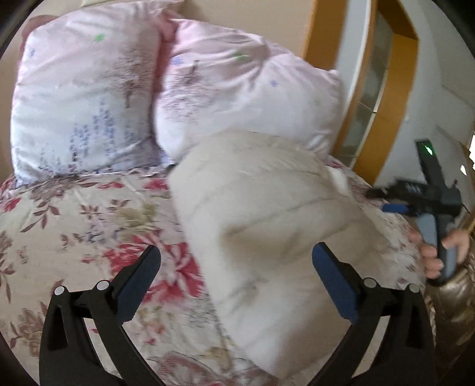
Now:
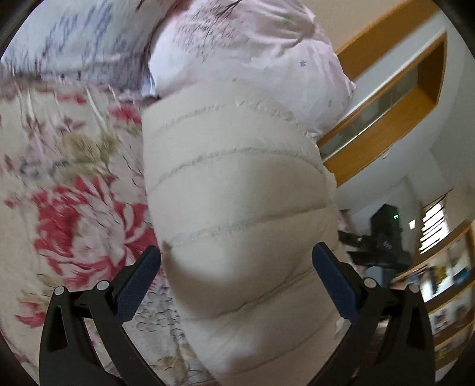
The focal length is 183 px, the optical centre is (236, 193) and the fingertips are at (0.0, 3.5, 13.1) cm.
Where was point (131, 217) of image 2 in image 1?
[178, 252]
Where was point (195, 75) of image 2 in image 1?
[196, 137]
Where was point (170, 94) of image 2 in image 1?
[184, 158]
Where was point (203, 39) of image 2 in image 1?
[187, 108]
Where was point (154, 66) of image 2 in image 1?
[163, 143]
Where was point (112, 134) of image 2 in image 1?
[150, 202]
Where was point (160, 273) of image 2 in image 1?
[203, 284]
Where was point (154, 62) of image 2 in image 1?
[161, 139]
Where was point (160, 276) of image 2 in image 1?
[203, 286]
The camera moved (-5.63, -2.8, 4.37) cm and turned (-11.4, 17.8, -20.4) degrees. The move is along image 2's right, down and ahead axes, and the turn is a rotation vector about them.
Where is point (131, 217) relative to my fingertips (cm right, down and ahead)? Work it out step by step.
Same point in image 1: (178, 252)
Lens distortion: too large to triangulate
Depth ≈ 14.3 cm
Right of the camera ≈ -9.3 cm
Down from the camera ≈ 2.1 cm
Offset = (right, down, depth) - fingertips = (-9.3, 2.1, 14.3) - (0.0, 3.5, 13.1) = (-9.3, -1.4, 1.2) cm
Would the fingertips close on that exact spot? no
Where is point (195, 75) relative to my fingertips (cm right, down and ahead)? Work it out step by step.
Same point in image 1: (196, 137)
Lens distortion: too large to triangulate
Depth ≈ 22.3 cm
Right of the camera ≈ -6.0 cm
Down from the camera ≈ -17.3 cm
Offset = (right, down, depth) - fingertips = (-6.0, -17.3, 22.3) - (0.0, 3.5, 13.1) = (-6.0, -20.8, 9.2) cm
Would the fingertips close on that exact spot? no
